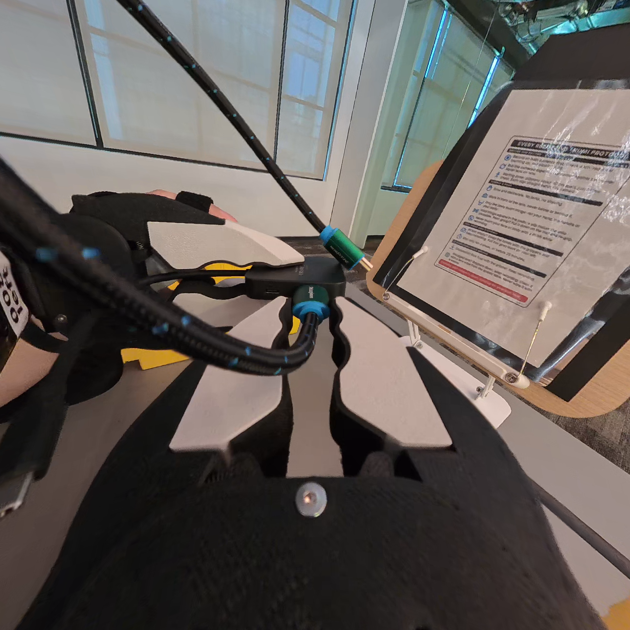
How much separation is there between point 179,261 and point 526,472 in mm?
487

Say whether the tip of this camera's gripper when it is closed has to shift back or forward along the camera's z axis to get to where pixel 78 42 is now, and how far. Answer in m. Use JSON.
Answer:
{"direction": "forward", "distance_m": 1.625}

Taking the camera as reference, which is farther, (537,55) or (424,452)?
(537,55)

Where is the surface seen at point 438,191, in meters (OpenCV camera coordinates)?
(0.184, -0.183, 0.392)

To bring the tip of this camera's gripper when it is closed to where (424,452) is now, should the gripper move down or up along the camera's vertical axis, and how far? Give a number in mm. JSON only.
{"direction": "down", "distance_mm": 39}

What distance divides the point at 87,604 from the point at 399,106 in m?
3.93

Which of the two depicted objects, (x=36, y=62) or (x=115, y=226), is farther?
(x=36, y=62)

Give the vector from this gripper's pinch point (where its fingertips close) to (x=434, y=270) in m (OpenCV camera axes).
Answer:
(0.175, -0.058, 0.241)

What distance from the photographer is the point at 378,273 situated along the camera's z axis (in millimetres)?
446

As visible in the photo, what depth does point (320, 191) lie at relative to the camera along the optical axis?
132.88 inches

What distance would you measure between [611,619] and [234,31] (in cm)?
338.3

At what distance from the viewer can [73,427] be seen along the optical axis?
0.989 ft

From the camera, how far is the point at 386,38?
259.2cm

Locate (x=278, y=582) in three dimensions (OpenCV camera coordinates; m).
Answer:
(-0.006, 0.041, 0.041)

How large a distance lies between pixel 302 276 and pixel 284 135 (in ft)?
10.85

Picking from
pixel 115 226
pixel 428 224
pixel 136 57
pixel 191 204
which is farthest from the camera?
pixel 136 57

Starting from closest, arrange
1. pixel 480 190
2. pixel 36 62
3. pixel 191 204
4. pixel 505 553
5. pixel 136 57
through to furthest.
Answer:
1. pixel 505 553
2. pixel 191 204
3. pixel 480 190
4. pixel 36 62
5. pixel 136 57

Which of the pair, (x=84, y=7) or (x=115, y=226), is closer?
(x=115, y=226)

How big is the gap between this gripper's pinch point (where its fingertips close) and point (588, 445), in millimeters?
2013

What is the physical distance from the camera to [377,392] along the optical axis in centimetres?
7.7

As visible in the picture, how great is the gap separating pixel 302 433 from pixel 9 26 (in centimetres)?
290.8

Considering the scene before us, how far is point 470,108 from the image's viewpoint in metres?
4.32

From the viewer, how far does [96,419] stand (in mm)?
313

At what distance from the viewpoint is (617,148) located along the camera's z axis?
0.881ft

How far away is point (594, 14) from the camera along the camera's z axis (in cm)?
264.9

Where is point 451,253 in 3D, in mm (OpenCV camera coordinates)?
(193, -87, 375)

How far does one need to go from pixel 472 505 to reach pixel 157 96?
9.949ft
